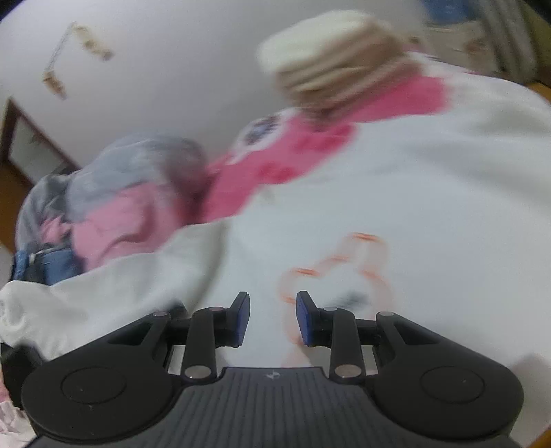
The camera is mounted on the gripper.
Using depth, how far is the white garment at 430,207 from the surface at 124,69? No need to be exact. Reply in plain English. Between the white garment at 430,207 and the surface at 124,69, the distance is 156 centimetres.
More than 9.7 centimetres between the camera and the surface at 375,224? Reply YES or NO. YES
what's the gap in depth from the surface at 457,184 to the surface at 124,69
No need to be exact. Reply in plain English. The offset in depth of the surface at 124,69 relative to the surface at 457,184 is 85 centimetres.
